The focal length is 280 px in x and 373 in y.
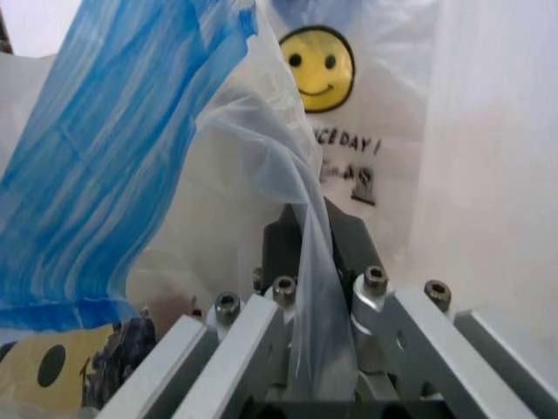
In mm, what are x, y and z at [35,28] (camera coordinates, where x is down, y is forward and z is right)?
(-309, 629, -537)

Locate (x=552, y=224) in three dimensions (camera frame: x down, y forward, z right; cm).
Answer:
(1.1, 32.6, 32.5)

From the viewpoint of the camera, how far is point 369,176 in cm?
39.1

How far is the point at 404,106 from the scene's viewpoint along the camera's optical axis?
33.7 centimetres

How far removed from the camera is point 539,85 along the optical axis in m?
0.296

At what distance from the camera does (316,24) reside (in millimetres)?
367

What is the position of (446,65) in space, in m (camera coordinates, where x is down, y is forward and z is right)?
(-0.127, 0.325, 0.200)

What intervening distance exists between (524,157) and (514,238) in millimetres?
78

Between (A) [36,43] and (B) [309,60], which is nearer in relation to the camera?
(B) [309,60]

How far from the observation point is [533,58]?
292mm

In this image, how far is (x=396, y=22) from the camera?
31.0cm

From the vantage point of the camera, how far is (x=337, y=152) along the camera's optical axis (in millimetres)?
404

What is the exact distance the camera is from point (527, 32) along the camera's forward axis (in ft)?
0.948

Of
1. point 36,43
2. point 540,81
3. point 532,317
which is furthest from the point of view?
point 36,43

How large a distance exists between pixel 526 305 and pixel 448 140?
19.4 centimetres

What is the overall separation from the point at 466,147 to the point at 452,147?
15mm

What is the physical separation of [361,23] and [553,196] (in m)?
0.266

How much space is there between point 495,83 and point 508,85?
0.012 meters

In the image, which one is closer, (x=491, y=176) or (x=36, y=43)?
(x=491, y=176)

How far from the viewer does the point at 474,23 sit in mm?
304

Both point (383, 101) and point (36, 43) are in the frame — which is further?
point (36, 43)

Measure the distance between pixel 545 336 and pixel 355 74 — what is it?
0.357m

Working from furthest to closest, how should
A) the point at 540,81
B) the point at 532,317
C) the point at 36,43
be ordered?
1. the point at 36,43
2. the point at 532,317
3. the point at 540,81
